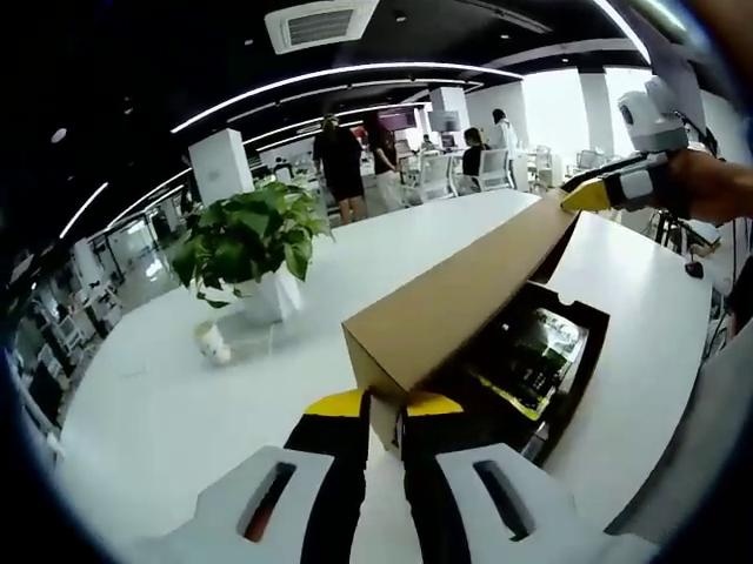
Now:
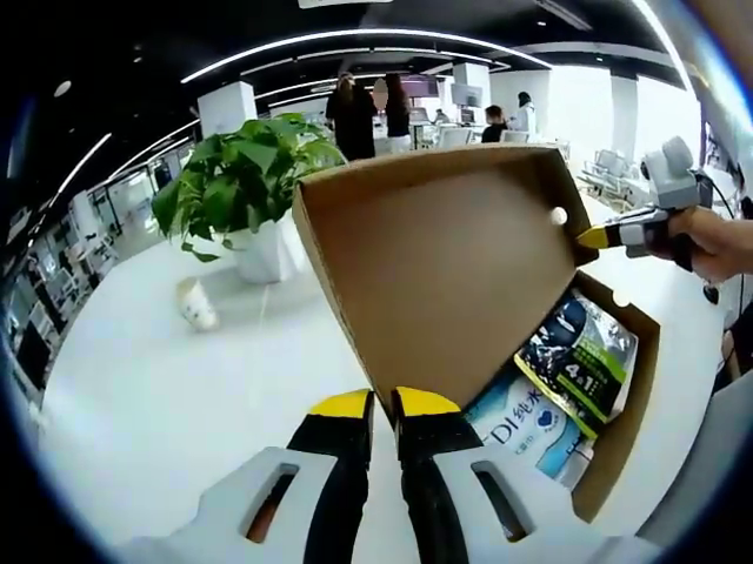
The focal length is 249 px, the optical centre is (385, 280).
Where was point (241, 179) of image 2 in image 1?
[244, 241]
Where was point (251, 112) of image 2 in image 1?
[241, 158]
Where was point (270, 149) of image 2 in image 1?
[263, 217]
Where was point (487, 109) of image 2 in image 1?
[466, 132]
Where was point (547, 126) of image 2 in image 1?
[526, 136]
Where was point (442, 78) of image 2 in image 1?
[421, 105]
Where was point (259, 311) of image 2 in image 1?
[267, 346]
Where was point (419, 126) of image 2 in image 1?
[403, 158]
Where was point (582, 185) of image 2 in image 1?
hidden
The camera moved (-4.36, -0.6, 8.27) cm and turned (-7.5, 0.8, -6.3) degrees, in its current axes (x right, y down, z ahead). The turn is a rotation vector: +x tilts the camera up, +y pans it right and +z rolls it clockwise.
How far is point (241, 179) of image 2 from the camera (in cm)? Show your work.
Same point in image 1: (244, 241)
Lens distortion: too large to triangulate
Depth by eye: about 29.1 cm
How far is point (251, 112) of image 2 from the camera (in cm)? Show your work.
Same point in image 1: (241, 158)
Lens distortion: too large to triangulate
Depth by eye: about 380.2 cm
